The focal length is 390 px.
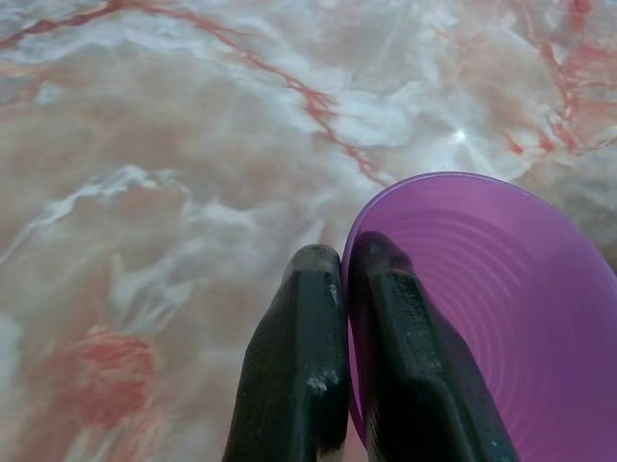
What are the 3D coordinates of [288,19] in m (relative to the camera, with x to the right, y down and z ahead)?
(-0.019, -0.177, 0.324)

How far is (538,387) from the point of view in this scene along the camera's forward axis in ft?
0.35

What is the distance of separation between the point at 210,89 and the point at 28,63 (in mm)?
131

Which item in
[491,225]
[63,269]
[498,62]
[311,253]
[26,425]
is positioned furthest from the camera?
[498,62]

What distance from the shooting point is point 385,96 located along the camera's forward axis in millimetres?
276

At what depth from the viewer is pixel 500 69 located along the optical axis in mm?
304

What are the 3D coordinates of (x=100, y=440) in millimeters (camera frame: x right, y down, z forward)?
(-81, 80, 150)

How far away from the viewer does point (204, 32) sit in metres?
0.31

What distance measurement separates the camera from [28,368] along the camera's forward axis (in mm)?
163

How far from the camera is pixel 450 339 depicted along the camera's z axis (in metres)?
0.06

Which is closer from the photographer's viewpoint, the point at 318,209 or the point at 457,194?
the point at 457,194

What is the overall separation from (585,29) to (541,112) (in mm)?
139

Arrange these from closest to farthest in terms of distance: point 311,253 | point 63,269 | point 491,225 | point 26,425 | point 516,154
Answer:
point 311,253, point 491,225, point 26,425, point 63,269, point 516,154

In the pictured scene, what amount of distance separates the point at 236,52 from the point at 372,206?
0.742ft

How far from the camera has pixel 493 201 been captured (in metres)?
0.12

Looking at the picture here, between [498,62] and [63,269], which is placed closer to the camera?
[63,269]

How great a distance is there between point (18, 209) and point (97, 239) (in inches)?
1.93

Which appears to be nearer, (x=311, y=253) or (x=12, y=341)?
(x=311, y=253)

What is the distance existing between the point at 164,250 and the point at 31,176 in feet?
0.31

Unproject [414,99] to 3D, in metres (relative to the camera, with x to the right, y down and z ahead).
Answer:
(0.073, -0.094, 0.276)

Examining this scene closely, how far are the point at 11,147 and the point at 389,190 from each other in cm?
22.8

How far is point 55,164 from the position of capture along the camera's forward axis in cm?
22.4

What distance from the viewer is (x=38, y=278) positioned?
185 millimetres
